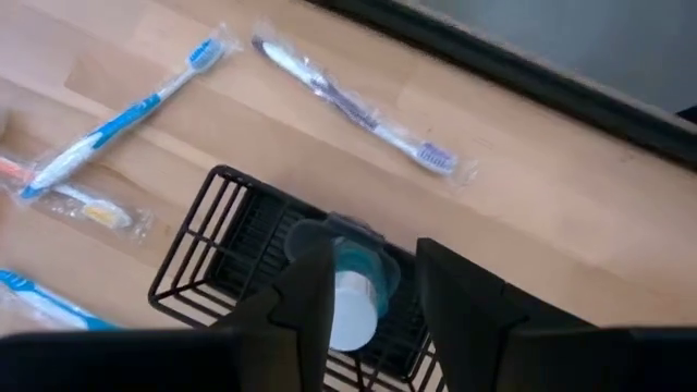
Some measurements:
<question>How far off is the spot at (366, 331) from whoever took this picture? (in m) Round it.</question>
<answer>I'd estimate 0.12m.</answer>
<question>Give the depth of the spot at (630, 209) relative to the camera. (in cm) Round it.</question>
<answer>27cm, roughly.</answer>
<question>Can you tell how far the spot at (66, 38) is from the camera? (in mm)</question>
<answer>I'd say 281mm.</answer>
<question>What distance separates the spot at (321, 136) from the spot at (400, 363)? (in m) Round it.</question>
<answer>About 0.17m.</answer>
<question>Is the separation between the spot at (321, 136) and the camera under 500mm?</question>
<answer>yes</answer>
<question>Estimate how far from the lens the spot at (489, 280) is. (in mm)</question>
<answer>Approximately 76mm.</answer>
